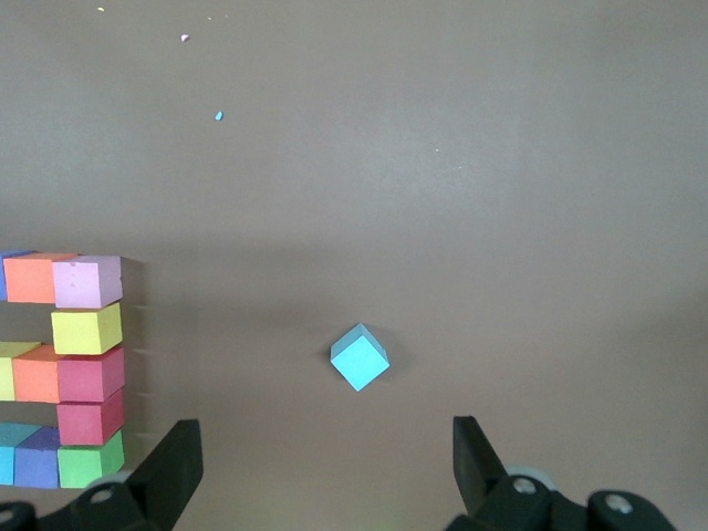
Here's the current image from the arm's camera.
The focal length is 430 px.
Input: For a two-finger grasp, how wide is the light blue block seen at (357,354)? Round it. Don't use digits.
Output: seven centimetres
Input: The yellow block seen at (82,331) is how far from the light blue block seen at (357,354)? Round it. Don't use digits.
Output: thirty-seven centimetres
